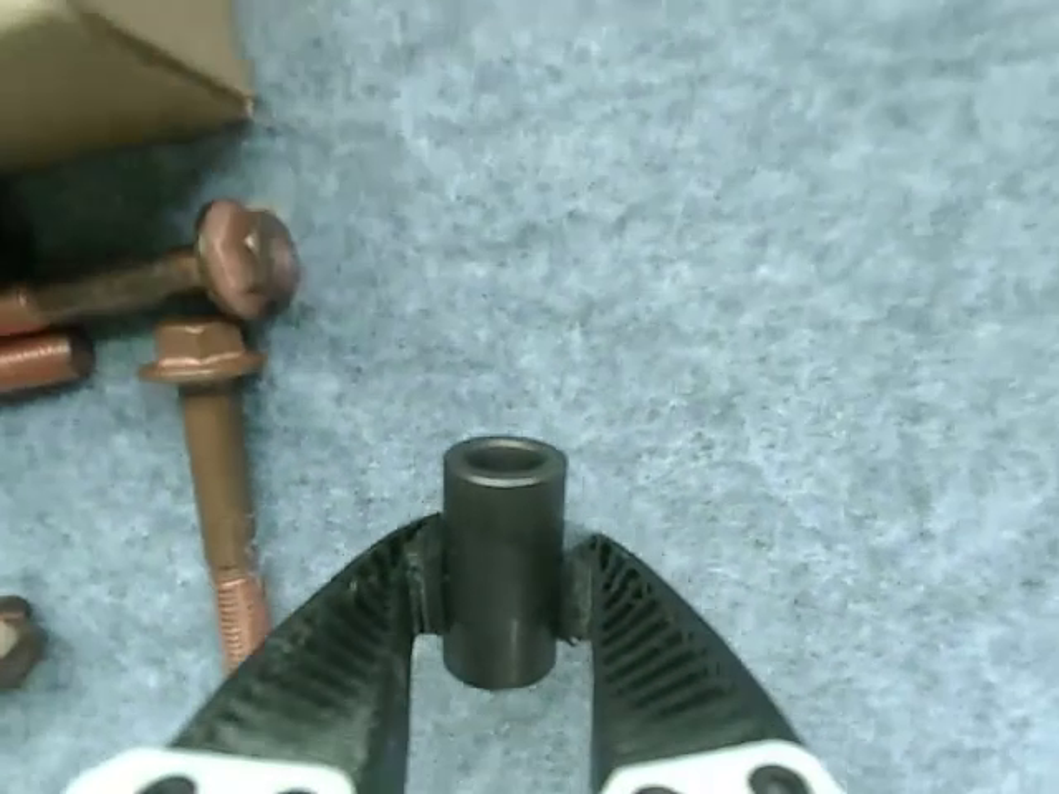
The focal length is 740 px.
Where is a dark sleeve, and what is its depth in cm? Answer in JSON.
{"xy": [505, 498], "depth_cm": 10.6}
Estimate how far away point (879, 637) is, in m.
0.143
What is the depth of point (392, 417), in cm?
14.1
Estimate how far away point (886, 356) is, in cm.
13.4
